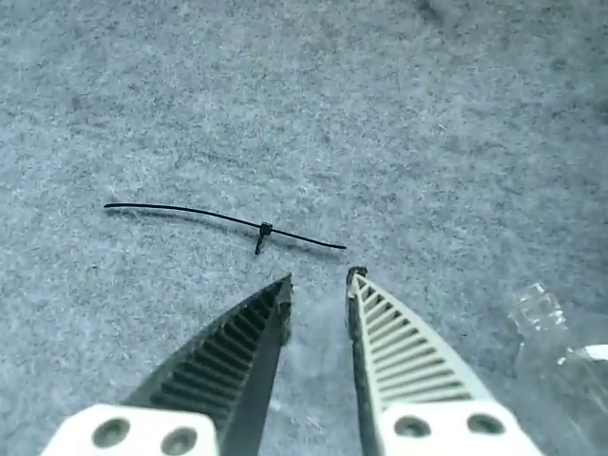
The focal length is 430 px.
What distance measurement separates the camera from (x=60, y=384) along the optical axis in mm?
174

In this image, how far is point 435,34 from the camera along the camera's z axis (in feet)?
0.681

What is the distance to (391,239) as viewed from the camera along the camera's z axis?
178 millimetres

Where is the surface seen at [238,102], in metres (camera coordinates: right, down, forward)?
(-0.032, -0.060, 0.207)

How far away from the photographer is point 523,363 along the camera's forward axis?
15.8cm

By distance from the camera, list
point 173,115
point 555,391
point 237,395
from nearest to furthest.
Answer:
point 237,395
point 555,391
point 173,115

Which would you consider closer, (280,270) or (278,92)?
(280,270)

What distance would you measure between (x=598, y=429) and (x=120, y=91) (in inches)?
9.78

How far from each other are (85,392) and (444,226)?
15.9 centimetres

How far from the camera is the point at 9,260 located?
19.3 cm

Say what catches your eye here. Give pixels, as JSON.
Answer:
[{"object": "black cable tie", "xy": [264, 229]}]

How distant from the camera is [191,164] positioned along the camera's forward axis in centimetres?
19.9

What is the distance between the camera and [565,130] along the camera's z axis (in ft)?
0.607

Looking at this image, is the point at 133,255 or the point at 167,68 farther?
the point at 167,68

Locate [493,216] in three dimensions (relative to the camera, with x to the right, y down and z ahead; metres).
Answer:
(0.078, -0.005, 0.177)

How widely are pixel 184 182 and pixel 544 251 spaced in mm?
155

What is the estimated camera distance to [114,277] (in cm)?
18.5

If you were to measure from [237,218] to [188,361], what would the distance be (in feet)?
0.332
